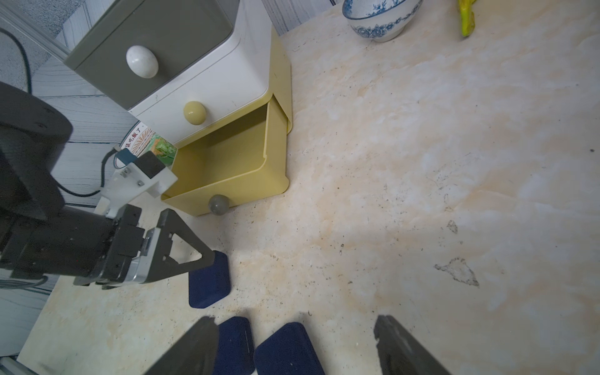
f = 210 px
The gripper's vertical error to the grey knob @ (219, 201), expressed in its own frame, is 43 millimeters down.
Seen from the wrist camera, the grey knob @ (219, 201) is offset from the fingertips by 108 millimeters left.
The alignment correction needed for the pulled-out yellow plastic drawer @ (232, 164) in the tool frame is 115 millimeters left and 25 millimeters down.
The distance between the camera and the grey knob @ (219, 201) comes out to 289 millimeters.
